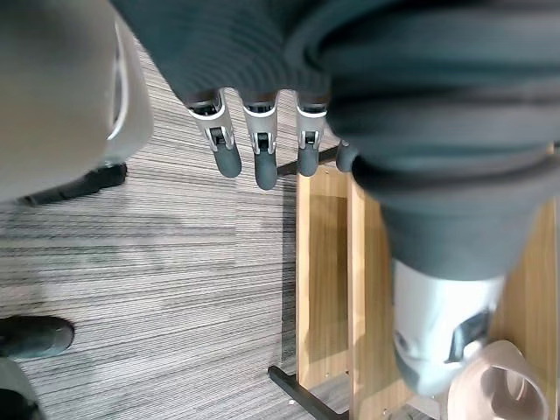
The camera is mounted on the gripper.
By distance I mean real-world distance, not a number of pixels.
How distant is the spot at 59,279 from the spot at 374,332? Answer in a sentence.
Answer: My estimate is 56.0 cm.
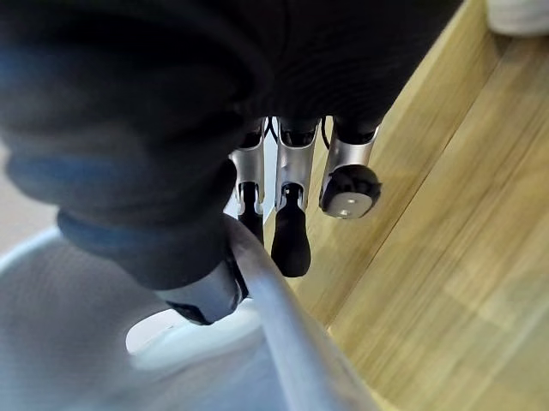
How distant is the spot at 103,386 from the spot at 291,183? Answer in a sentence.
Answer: My estimate is 11.9 cm.
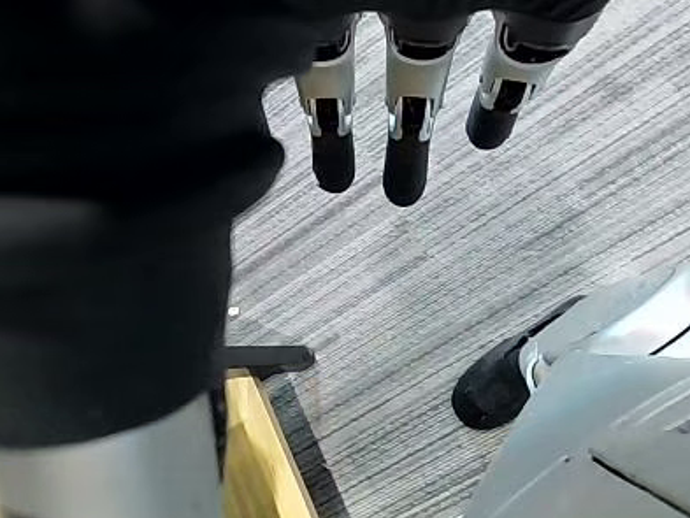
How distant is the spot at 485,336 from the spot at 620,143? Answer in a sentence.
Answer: My estimate is 23.7 cm.
